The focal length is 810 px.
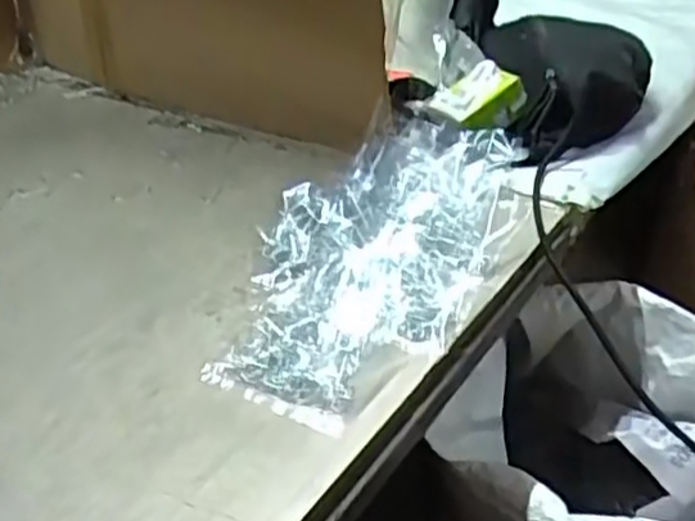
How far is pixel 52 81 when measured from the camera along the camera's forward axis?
936mm

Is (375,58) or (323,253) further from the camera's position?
(375,58)

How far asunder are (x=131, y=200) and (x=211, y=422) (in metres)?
0.296

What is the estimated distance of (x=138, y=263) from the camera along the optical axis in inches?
23.55

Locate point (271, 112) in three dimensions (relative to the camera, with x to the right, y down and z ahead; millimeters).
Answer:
(-74, -145, 796)

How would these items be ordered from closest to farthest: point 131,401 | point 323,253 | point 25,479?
1. point 25,479
2. point 131,401
3. point 323,253

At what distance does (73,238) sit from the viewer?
2.057 feet

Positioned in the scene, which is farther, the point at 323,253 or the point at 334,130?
the point at 334,130

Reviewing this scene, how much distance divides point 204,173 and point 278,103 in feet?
0.360

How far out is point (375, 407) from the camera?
18.16 inches

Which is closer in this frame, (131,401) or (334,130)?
(131,401)

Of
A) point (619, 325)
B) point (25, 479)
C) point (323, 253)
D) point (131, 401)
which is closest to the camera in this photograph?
point (25, 479)

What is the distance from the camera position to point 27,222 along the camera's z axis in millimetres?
650

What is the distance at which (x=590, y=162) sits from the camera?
0.699m

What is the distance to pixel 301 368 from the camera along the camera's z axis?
478 mm

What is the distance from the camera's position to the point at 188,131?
31.76 inches

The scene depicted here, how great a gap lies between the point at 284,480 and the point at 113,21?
601 millimetres

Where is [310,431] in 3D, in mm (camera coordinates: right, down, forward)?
(-21, 95, 447)

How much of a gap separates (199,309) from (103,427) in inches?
4.64

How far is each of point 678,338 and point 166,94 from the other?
22.14 inches

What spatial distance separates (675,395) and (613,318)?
0.089 meters

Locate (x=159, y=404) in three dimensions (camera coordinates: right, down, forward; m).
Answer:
(-0.107, 0.082, 0.464)

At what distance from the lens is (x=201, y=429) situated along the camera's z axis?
17.59 inches
